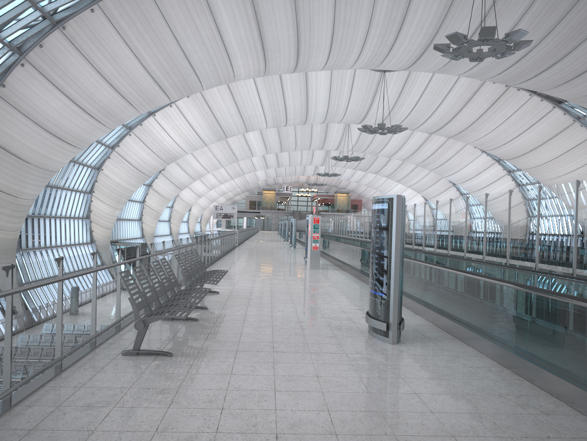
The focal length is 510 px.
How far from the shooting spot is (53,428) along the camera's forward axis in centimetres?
349

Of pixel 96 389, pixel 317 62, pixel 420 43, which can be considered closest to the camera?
pixel 96 389

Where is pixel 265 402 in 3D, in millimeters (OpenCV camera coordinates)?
(-227, 1480, 4148)

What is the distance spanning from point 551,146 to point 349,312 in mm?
44479

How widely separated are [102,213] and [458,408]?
4633 cm

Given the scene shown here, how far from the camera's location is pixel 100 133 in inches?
1218

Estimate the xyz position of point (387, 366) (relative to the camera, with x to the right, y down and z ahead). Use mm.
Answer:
(986, 1535, 5349)

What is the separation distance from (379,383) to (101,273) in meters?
3.54

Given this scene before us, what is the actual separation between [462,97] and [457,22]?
1760 cm

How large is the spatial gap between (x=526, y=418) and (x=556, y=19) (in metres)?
28.0

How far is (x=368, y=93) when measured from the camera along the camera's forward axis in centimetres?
4406

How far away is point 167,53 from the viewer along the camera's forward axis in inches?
1044

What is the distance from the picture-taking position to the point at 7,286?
3925mm

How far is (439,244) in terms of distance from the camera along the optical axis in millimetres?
12501

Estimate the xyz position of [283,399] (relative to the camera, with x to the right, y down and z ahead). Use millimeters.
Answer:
(-83, 1486, 4230)

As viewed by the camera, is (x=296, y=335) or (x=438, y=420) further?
(x=296, y=335)

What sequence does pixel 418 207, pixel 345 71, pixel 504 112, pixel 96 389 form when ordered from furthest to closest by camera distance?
pixel 504 112 → pixel 345 71 → pixel 418 207 → pixel 96 389

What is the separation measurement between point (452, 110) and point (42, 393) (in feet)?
150

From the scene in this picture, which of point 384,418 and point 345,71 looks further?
point 345,71

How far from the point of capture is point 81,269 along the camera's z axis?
5.49m

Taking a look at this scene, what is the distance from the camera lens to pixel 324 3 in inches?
1004

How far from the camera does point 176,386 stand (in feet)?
14.7

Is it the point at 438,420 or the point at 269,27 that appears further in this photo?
the point at 269,27
